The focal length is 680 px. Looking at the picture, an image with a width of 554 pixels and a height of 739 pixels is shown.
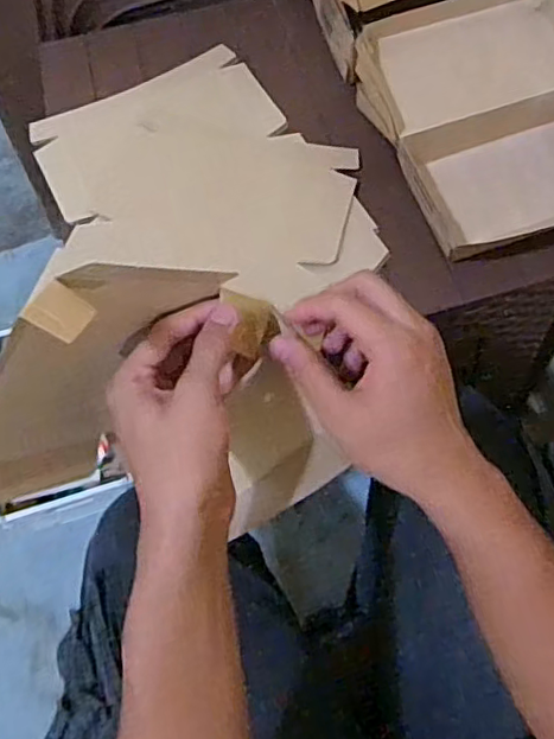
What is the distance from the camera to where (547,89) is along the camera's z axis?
1.897 feet

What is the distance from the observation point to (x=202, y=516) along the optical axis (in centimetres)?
40.2

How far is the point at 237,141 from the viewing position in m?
0.67

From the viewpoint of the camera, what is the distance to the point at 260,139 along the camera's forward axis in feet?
2.18

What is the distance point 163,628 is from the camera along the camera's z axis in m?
0.39

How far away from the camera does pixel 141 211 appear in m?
0.64

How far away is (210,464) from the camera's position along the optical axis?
407 mm

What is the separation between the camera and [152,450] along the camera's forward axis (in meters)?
0.40

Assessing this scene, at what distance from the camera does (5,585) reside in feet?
3.76
